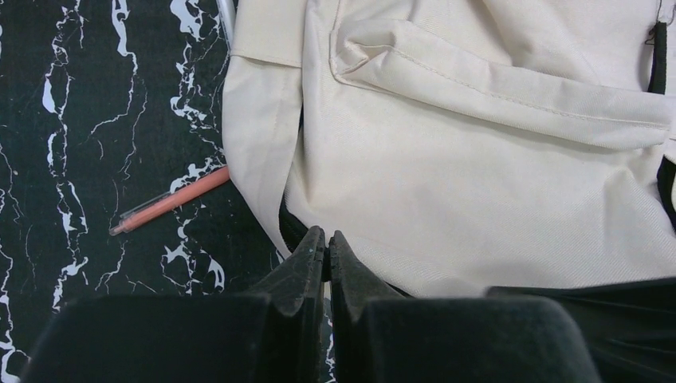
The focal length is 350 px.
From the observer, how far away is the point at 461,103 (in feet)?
0.721

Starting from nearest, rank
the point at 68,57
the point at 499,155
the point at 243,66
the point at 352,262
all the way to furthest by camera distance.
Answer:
1. the point at 352,262
2. the point at 243,66
3. the point at 499,155
4. the point at 68,57

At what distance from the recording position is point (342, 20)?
22.7cm

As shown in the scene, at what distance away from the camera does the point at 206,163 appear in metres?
0.288

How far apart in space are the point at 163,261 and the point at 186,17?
20.3cm

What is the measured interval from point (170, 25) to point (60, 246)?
0.202 meters

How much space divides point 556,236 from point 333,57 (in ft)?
0.579

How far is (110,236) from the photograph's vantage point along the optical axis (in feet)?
0.927

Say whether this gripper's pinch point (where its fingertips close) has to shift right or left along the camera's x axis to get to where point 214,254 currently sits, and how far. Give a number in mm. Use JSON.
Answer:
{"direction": "left", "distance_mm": 98}

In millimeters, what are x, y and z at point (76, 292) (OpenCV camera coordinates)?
(-212, 81, 282)

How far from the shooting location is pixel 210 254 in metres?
0.292

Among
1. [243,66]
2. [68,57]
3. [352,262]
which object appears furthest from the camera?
[68,57]

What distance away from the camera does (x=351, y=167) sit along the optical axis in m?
0.208

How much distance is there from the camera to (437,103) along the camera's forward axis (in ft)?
0.730

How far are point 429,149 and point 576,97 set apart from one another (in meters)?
0.089

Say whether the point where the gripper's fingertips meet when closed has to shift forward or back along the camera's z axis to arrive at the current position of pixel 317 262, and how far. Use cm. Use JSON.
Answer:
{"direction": "back", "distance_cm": 4.4}

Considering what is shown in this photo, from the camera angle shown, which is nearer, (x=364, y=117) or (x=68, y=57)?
(x=364, y=117)

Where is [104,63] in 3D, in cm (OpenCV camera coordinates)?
(-18.5, -10.7, 27.6)

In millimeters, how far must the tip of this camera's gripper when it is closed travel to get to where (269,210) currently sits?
55

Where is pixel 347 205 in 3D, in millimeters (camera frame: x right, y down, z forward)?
(10, 6, 207)

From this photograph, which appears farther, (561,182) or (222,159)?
(222,159)

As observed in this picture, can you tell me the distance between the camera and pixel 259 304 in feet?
0.118

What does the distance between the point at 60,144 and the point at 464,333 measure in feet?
1.117

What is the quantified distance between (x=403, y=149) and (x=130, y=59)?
9.18 inches

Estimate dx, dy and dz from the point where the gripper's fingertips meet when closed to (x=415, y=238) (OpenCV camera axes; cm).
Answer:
(5.3, 0.9, 5.8)

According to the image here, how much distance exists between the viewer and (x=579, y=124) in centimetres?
20.3
